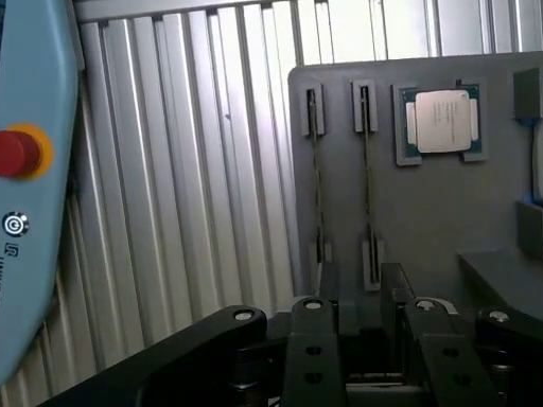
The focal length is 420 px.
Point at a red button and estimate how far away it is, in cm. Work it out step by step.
Pixel: (14, 149)
Opposite edges: (14, 131), (14, 176)
Span in pixels = 176 − 131 = 45 px
Actual span ≈ 2.7 cm
Depth = focal length × actual span / span in pixels = 420 × 2.7 / 45 = 25.2 cm
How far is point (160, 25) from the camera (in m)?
0.310
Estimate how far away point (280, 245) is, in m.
0.317
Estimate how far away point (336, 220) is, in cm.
30.6
